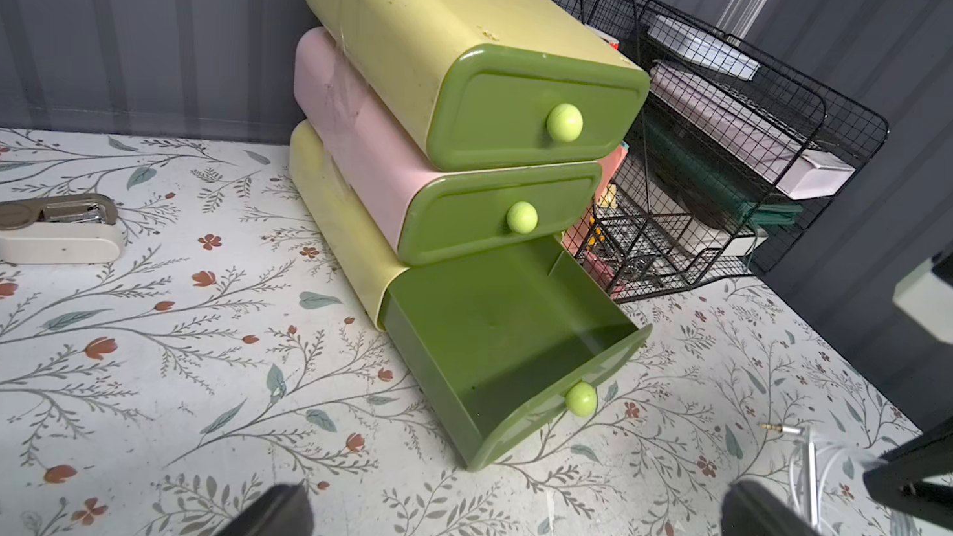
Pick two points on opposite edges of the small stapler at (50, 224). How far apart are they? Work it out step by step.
True size ≈ 4.4 cm
Edges: (49, 197), (53, 263)
Size in the image = sqrt((53 - 49)^2 + (263 - 197)^2) = 66 px
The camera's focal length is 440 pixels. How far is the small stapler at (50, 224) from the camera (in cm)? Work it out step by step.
Distance = focal length * true size / size in the image = 440 * 4.4 / 66 = 29.3 cm
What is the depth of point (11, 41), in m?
0.357
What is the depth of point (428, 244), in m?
0.301
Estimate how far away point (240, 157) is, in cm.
44.3
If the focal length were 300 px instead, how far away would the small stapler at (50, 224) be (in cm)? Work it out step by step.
Distance = focal length * true size / size in the image = 300 * 4.4 / 66 = 20.0 cm
